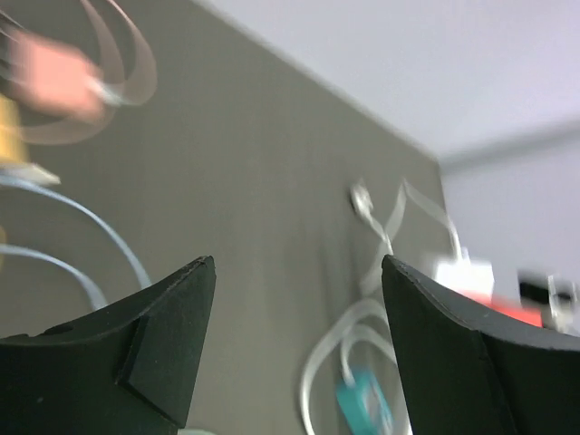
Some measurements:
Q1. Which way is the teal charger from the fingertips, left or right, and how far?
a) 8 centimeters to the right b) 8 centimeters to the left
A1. a) 8 centimeters to the right

